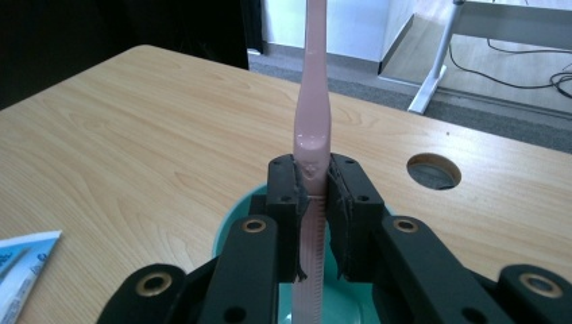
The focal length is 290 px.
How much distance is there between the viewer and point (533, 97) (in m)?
1.366

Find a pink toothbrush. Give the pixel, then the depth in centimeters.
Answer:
(313, 115), 8.6 centimeters

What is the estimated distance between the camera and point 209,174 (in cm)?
30.1

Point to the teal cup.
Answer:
(224, 230)

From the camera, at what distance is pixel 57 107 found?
1.360ft

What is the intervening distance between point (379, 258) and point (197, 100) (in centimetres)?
37.6

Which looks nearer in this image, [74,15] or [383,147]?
[383,147]

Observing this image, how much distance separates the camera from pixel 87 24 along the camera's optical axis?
1106mm

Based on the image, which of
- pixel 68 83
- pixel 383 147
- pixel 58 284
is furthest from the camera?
pixel 68 83

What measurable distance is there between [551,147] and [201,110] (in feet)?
4.577

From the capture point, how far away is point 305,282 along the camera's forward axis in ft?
0.340

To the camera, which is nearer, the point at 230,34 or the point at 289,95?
the point at 289,95

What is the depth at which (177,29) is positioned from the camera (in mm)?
1402

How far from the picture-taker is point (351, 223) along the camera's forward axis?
7.3cm

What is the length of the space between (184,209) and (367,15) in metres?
1.508

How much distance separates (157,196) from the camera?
11.22 inches

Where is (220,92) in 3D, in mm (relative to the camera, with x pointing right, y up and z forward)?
(-91, 97, 413)

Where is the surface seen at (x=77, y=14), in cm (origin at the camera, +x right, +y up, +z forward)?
(-76.3, 54.1, 106.7)

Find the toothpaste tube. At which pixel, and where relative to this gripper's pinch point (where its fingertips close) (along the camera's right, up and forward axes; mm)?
(23, 259), offset (-214, -70, 116)

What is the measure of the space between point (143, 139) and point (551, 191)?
1.377ft
